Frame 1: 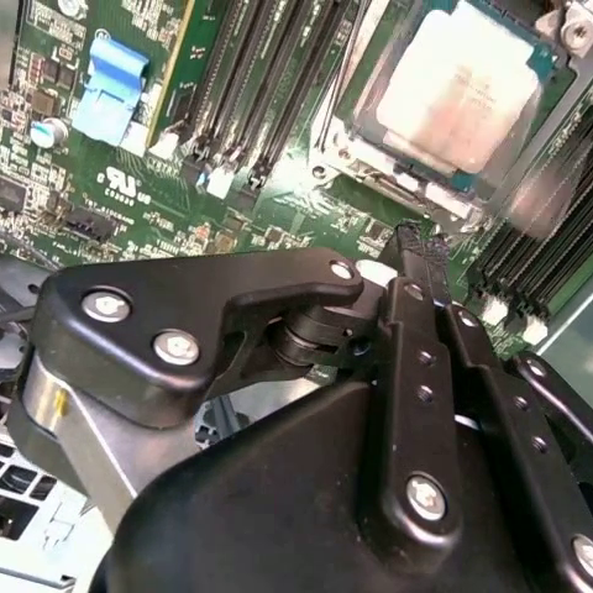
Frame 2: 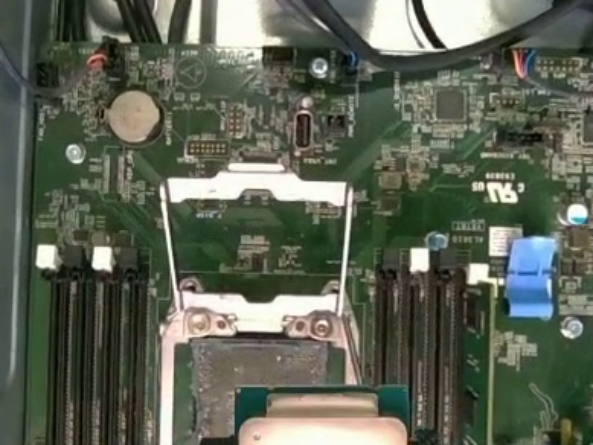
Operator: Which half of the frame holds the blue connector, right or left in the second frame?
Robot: right
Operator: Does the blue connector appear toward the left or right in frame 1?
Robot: left
